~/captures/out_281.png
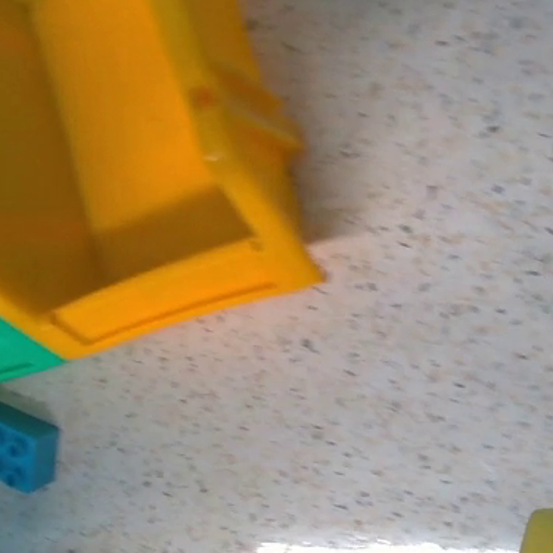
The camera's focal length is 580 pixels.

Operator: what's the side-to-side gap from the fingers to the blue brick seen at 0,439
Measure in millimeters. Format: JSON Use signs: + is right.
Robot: {"right_mm": -123}
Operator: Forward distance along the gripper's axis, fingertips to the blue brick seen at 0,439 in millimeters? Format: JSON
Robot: {"value_mm": 168}
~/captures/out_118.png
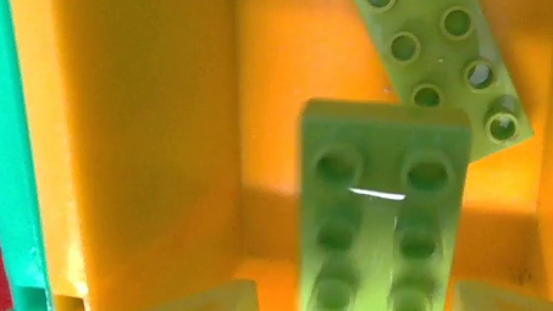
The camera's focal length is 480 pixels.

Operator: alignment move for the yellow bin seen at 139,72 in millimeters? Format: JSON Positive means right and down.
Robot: {"right_mm": -46, "down_mm": -37}
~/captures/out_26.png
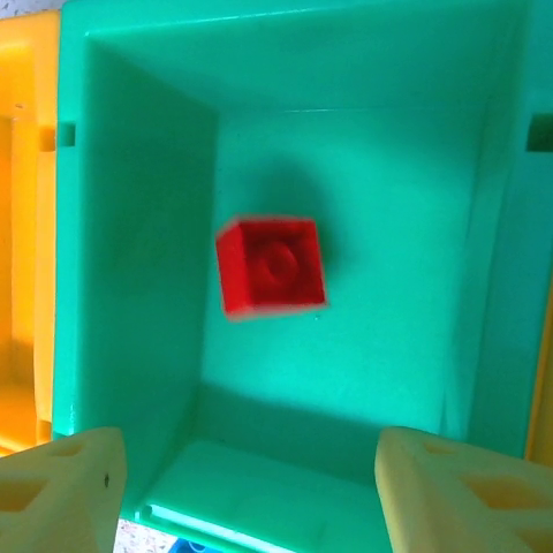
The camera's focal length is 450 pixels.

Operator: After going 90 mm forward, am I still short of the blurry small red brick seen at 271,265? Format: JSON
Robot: {"value": false}
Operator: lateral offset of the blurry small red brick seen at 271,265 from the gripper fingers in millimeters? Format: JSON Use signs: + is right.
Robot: {"right_mm": 7}
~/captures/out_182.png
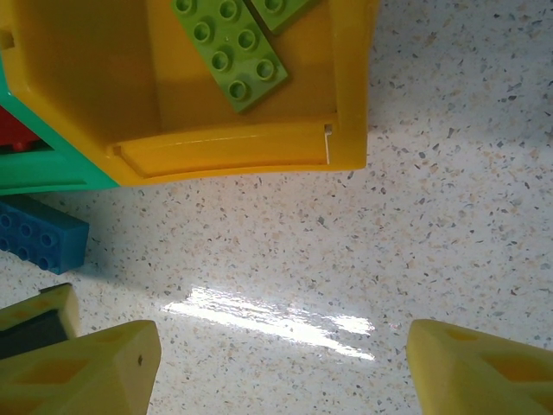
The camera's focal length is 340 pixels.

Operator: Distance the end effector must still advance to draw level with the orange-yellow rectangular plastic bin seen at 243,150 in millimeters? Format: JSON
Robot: {"value_mm": 68}
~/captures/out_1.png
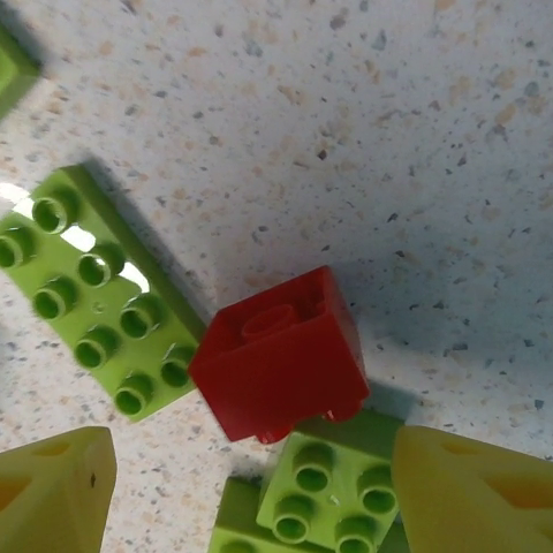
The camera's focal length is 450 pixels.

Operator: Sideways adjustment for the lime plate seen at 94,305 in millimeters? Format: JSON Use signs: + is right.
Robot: {"right_mm": -40}
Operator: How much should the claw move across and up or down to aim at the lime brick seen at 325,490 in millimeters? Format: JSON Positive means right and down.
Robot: {"right_mm": 17, "down_mm": 19}
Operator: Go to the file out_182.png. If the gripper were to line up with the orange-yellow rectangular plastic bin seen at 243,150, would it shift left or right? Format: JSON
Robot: {"value": "left"}
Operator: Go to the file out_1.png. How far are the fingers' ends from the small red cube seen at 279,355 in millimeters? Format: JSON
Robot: {"value_mm": 22}
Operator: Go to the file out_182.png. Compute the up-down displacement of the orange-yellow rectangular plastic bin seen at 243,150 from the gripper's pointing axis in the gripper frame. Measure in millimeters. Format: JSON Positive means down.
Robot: {"down_mm": -33}
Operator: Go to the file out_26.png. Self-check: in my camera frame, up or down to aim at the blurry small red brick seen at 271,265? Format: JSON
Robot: {"value": "up"}
